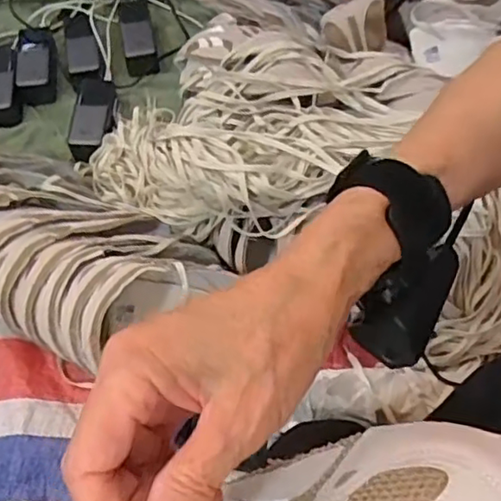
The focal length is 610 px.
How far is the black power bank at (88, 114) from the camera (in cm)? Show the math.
Edge pixels: (101, 78), (83, 161)
Actual size: about 12.9 cm
Size in pixels = sqrt((101 - 83)^2 + (161 - 78)^2) = 85 px
Distance from the camera = focal length * actual size / size in pixels = 610 * 12.9 / 85 = 92.6 cm
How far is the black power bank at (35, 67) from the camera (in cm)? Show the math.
Edge pixels: (35, 29), (35, 105)
Actual size: about 12.3 cm
Size in pixels = 105 - 29 = 76 px
Distance from the camera = focal length * actual size / size in pixels = 610 * 12.3 / 76 = 98.7 cm
